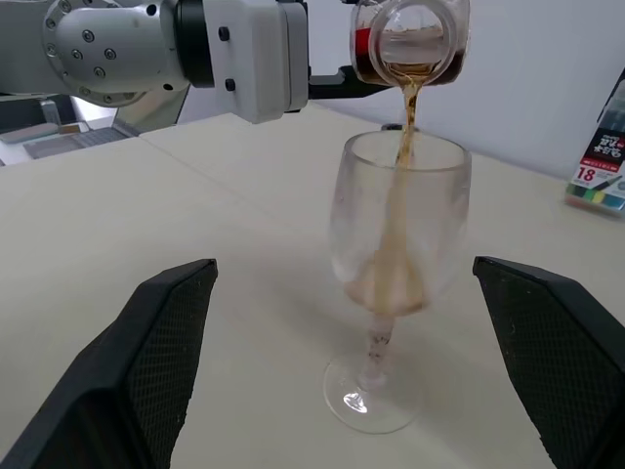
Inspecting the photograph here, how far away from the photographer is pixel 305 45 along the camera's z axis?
0.17m

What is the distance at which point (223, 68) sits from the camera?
18.3cm

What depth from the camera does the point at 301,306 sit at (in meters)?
0.32

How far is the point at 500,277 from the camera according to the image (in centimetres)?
9.0

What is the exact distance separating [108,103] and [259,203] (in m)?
0.27

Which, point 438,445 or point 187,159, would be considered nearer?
point 438,445

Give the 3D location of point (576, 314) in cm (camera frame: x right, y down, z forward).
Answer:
(4.8, 1.4, 6.6)

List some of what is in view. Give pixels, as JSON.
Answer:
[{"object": "drink", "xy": [409, 103]}]

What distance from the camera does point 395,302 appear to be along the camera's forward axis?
0.627ft

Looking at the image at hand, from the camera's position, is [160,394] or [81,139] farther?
[81,139]

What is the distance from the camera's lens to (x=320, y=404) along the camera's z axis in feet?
0.81

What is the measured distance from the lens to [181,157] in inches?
24.06

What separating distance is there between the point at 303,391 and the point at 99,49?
23.5cm

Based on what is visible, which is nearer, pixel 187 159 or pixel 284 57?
pixel 284 57

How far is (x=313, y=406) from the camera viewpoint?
24.6 centimetres

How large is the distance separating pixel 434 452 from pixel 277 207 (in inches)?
12.46

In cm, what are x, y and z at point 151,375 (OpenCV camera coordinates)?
(-2.6, 2.4, 6.3)

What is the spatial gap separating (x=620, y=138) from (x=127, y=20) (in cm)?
55.5
